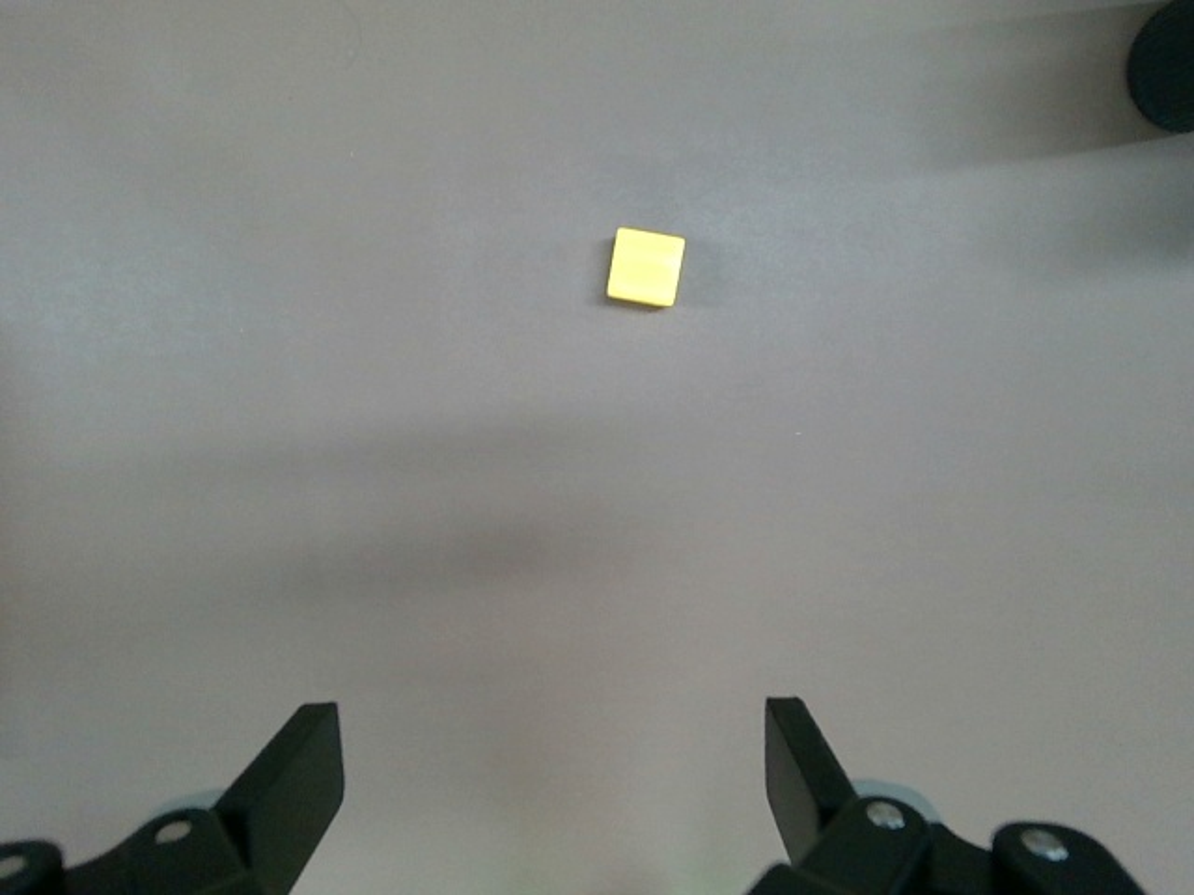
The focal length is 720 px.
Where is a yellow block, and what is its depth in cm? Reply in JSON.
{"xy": [644, 271], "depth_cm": 52.3}
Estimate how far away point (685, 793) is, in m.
0.65
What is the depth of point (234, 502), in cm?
60.4
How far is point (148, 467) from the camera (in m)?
0.60
